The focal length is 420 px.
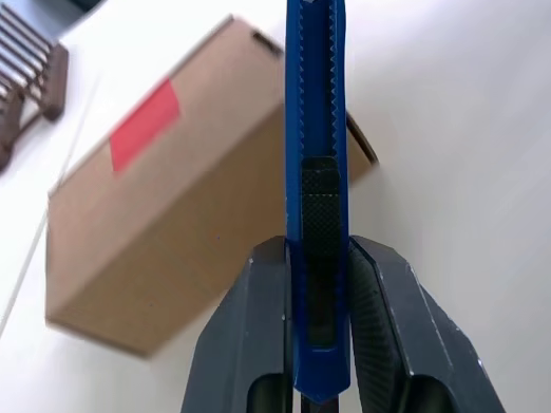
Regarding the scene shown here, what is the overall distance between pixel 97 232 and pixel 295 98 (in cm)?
13.7

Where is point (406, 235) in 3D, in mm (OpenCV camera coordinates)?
(59, 13, 184)

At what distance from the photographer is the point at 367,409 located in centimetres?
7.2

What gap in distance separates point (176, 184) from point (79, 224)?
71 mm

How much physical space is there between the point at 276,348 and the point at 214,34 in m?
0.22

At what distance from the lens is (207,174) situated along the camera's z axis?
0.17 metres

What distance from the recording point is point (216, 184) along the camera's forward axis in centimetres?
17.0

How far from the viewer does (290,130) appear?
0.10 meters

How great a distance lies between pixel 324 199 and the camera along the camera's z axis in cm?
8.9

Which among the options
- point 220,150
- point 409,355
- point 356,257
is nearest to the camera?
point 409,355

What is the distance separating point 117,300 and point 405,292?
0.524 feet

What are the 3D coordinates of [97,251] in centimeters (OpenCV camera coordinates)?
(-7.9, 2.0, 18.6)

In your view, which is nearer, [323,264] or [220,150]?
[323,264]

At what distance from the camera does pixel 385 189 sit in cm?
20.2

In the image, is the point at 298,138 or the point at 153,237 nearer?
the point at 298,138

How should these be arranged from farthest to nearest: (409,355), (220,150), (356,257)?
1. (220,150)
2. (356,257)
3. (409,355)

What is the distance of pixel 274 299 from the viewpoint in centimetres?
6.6

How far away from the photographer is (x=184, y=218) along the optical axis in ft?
0.57

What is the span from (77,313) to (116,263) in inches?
1.39

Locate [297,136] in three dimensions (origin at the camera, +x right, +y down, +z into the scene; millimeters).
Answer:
(5, -15, 94)

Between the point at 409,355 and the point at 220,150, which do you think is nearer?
the point at 409,355

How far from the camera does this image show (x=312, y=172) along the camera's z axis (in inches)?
3.55
